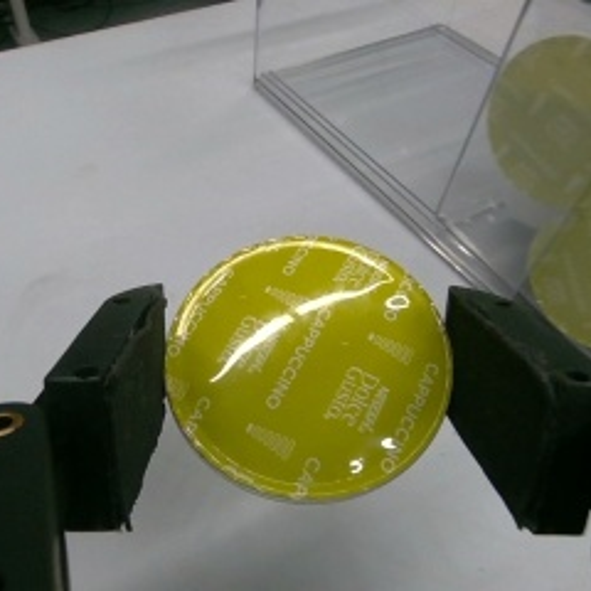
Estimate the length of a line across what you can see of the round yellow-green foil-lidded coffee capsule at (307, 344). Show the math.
Real span ≈ 4.9 cm
Opposite edges: (307, 237), (307, 501)
Span in pixels = 501 - 237 = 264 px
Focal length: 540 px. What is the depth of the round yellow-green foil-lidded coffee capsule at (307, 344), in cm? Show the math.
Distance from the camera = focal length × real span / span in pixels = 540 × 4.9 / 264 = 10.0 cm
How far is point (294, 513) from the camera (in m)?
0.205
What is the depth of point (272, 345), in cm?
9.7
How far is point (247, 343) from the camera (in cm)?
9.8
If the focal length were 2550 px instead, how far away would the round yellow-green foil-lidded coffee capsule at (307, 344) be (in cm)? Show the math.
Distance from the camera = focal length × real span / span in pixels = 2550 × 4.9 / 264 = 47.3 cm
